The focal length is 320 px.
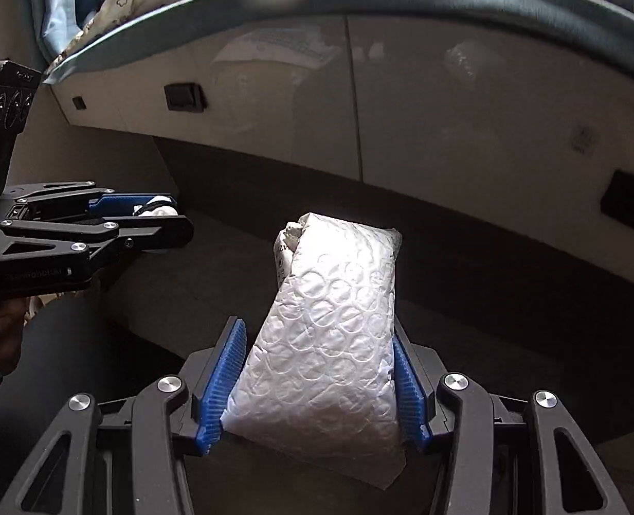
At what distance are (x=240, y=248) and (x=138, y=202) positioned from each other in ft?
2.941

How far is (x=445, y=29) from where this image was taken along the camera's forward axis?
139 mm

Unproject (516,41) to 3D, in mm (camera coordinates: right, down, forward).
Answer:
(112, -117, 119)

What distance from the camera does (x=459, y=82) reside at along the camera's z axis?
0.160 metres

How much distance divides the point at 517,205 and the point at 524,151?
0.045 meters

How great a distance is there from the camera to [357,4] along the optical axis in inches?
4.97

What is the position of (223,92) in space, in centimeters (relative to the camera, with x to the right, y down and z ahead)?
(-9.3, -16.3, 27.7)

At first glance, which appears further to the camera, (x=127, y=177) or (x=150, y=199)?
(x=127, y=177)

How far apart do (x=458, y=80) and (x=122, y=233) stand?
0.683 ft

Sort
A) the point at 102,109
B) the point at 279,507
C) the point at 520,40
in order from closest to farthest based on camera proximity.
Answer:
the point at 520,40, the point at 102,109, the point at 279,507

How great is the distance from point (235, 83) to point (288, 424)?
284 mm

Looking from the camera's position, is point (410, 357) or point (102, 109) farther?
point (102, 109)

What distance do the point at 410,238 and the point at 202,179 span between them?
2.325 ft

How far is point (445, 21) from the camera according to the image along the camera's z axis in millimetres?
135

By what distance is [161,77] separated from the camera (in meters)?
0.306

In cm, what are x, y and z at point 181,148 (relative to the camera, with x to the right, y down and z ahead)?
(-43.7, -34.9, 92.2)

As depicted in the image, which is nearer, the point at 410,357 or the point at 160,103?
the point at 410,357

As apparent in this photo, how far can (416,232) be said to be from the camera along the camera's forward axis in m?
0.629

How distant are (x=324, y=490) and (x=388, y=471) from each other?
66.5 centimetres

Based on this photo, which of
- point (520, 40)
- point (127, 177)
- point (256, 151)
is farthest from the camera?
point (127, 177)

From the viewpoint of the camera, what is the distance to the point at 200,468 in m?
0.624

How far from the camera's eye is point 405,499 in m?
0.527

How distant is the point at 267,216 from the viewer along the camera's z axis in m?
0.934
